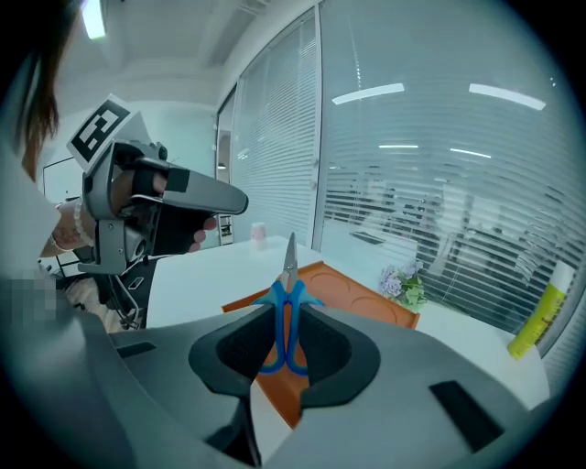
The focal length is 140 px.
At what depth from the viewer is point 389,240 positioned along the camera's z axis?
0.382 metres

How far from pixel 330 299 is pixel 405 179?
1.263 ft

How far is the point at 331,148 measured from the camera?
47.2 cm

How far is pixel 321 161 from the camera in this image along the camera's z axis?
0.513 meters

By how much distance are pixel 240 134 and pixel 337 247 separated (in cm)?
122.0

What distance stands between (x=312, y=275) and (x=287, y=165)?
0.568 meters

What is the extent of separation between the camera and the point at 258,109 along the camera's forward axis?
76.9 cm

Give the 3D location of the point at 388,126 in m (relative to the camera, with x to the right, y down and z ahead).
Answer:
(0.291, -0.327, 0.309)

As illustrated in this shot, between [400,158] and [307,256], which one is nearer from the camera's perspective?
[400,158]

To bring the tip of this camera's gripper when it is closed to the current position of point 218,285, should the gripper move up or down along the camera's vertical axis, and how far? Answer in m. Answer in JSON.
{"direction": "down", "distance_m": 0.085}

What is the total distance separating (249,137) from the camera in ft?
2.971

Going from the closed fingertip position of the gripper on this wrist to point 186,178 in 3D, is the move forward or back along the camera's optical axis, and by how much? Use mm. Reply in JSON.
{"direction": "back", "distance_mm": 24}

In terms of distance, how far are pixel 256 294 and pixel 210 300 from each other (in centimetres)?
13.6

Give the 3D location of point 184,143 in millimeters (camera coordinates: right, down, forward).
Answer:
(-1531, -1277, 1442)

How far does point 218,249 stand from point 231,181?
983 millimetres

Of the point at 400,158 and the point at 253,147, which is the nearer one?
the point at 400,158

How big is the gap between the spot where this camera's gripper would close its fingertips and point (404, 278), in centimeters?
33.4

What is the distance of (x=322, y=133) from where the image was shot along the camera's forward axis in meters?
0.477

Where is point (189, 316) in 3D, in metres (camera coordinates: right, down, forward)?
(-0.214, 0.171, 0.222)

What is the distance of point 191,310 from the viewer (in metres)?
0.239

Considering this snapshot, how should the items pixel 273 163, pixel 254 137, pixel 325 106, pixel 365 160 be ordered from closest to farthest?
pixel 365 160, pixel 325 106, pixel 273 163, pixel 254 137

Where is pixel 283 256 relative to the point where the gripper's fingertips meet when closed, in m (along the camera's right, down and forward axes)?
(-0.030, 0.035, 0.416)

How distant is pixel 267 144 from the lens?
2.461ft

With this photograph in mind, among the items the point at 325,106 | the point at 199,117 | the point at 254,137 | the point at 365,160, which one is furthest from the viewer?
the point at 199,117

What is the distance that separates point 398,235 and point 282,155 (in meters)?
0.644

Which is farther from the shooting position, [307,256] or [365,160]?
[307,256]

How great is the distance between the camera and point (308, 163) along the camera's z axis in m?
0.559
